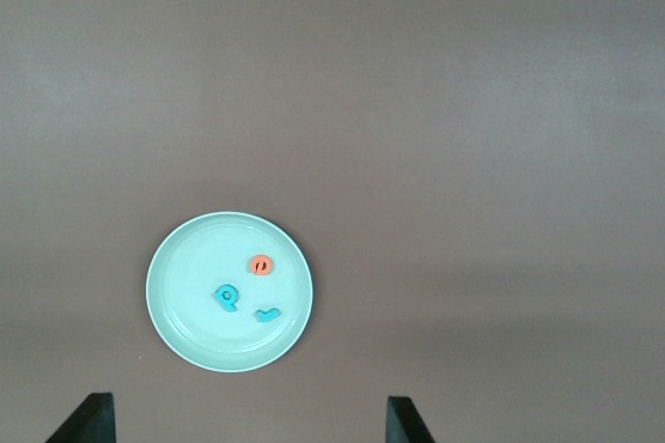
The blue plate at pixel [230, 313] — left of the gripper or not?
yes
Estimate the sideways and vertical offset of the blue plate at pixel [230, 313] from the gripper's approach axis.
left: 5.4cm / down: 8.1cm
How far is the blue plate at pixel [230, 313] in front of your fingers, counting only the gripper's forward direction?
40.7cm
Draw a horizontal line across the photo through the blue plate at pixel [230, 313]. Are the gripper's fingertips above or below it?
below
